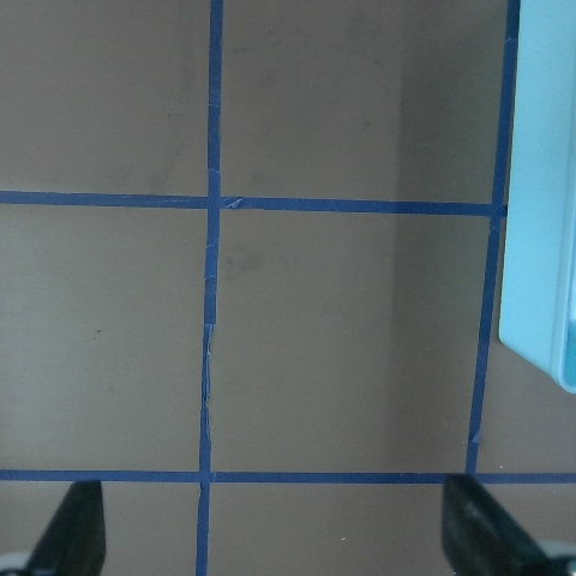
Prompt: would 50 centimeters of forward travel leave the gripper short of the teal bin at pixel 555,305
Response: No.

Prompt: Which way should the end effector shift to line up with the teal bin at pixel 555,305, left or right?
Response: I'm going with right.

